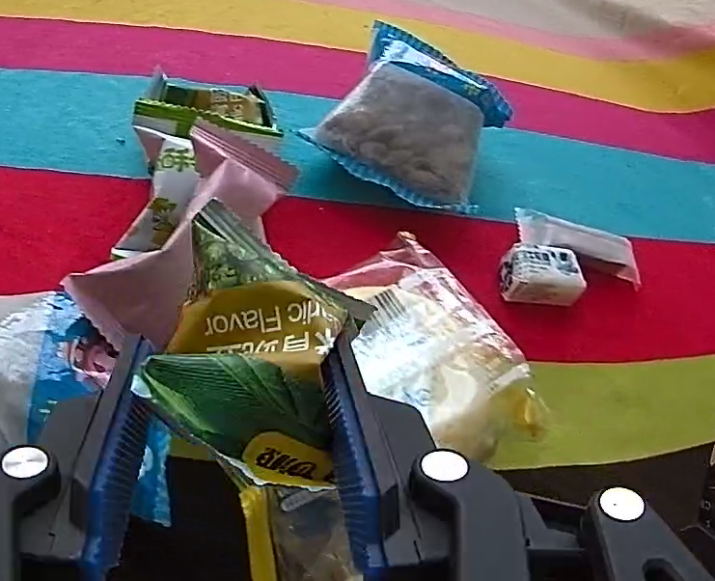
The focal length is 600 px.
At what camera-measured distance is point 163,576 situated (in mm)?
157

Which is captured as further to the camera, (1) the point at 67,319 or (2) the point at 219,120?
(2) the point at 219,120

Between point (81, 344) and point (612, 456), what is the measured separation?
0.198m

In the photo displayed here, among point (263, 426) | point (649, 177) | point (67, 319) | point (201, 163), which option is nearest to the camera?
point (263, 426)

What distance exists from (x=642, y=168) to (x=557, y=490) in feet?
0.676

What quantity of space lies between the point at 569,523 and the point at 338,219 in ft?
0.588

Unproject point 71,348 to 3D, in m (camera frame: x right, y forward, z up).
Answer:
(-0.076, 0.147, -0.018)

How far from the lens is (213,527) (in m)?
0.170

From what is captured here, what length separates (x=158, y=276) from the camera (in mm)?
157

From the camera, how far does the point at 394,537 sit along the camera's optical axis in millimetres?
73

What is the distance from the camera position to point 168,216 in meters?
0.192

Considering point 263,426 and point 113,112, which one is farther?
point 113,112

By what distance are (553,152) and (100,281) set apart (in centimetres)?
24.4

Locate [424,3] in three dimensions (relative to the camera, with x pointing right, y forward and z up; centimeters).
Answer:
(4.9, 35.3, 18.3)

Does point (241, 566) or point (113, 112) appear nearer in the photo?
point (241, 566)

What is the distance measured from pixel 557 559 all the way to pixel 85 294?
13.3cm

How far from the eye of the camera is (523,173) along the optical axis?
0.288 meters

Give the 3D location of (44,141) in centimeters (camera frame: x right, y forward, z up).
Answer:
(-13.3, 22.3, 6.2)

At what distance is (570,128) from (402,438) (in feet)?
0.923

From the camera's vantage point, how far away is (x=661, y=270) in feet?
0.921

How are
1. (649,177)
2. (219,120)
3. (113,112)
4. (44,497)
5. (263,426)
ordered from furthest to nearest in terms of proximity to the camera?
(649,177), (113,112), (219,120), (263,426), (44,497)

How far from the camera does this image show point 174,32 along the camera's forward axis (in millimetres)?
279

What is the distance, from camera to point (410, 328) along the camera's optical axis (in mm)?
175
